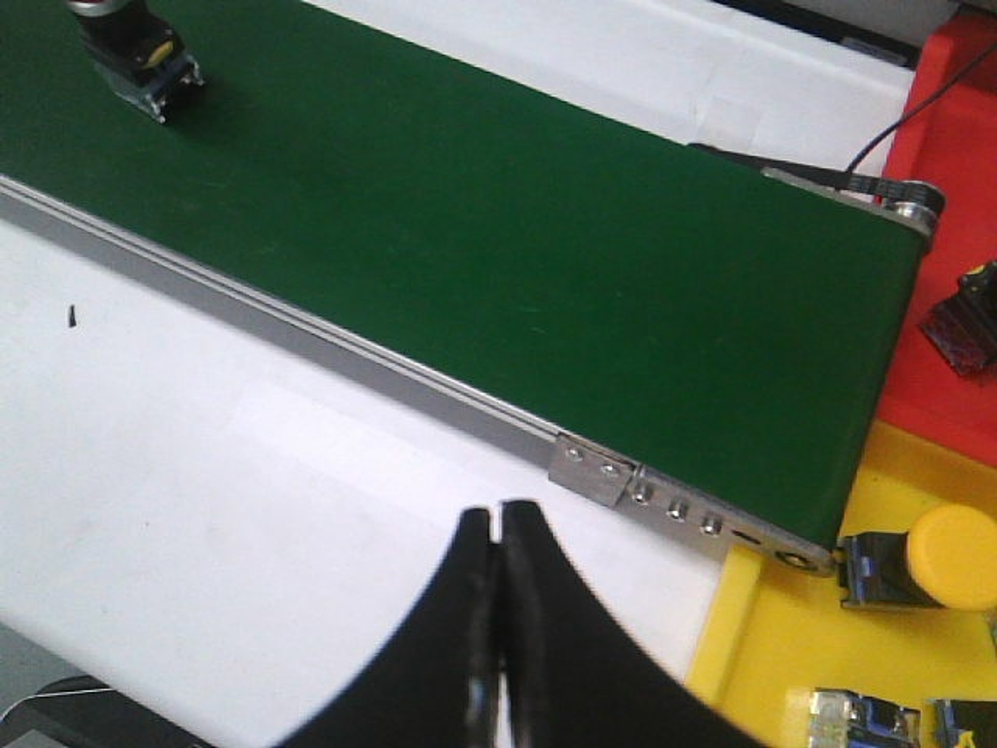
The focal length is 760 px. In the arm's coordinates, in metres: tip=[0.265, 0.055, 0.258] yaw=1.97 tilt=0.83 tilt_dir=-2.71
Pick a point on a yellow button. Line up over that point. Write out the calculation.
Yellow button: at (954, 538)
Spot straight below the gripper: (527, 667)
Error right in the image ≈ 0.155 m
Error up in the image ≈ 0.038 m
Image right, in the arm's axes = (cos(yaw), sin(yaw)) = (cos(1.97), sin(1.97)) = (-0.389, 0.921)
Image up, in the arm's axes = (-sin(yaw), cos(yaw)) = (-0.921, -0.389)
Move = error right × image right + error up × image up = 0.155 × (-0.389, 0.921) + 0.038 × (-0.921, -0.389) = (-0.095, 0.128) m
Goal = tip + move = (0.265, 0.055) + (-0.095, 0.128) = (0.170, 0.183) m
Length of the move = √((-0.095)² + 0.128²) = 0.159 m
Lined up to begin with (within 0.02 m)? 0.159 ≥ 0.02, so no
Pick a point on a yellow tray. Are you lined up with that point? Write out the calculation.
Yellow tray: at (781, 639)
Spot straight below the gripper: (527, 667)
Error right in the image ≈ 0.110 m
Error up in the image ≈ 0.014 m
Image right, in the arm's axes = (cos(yaw), sin(yaw)) = (cos(1.97), sin(1.97)) = (-0.389, 0.921)
Image up, in the arm's axes = (-sin(yaw), cos(yaw)) = (-0.921, -0.389)
Move = error right × image right + error up × image up = 0.110 × (-0.389, 0.921) + 0.014 × (-0.921, -0.389) = (-0.056, 0.096) m
Goal = tip + move = (0.265, 0.055) + (-0.056, 0.096) = (0.209, 0.151) m
Length of the move = √((-0.056)² + 0.096²) = 0.111 m
Lined up (within 0.02 m)? 0.111 ≥ 0.02, so no
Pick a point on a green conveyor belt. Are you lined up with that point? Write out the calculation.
Green conveyor belt: at (690, 310)
Spot straight below the gripper: (527, 667)
Error right in the image ≈ 0.075 m
Error up in the image ≈ 0.136 m
Image right, in the arm's axes = (cos(yaw), sin(yaw)) = (cos(1.97), sin(1.97)) = (-0.389, 0.921)
Image up, in the arm's axes = (-sin(yaw), cos(yaw)) = (-0.921, -0.389)
Move = error right × image right + error up × image up = 0.075 × (-0.389, 0.921) + 0.136 × (-0.921, -0.389) = (-0.154, 0.016) m
Goal = tip + move = (0.265, 0.055) + (-0.154, 0.016) = (0.111, 0.071) m
Length of the move = √((-0.154)² + 0.016²) = 0.155 m
Lined up (within 0.02 m)? 0.155 ≥ 0.02, so no
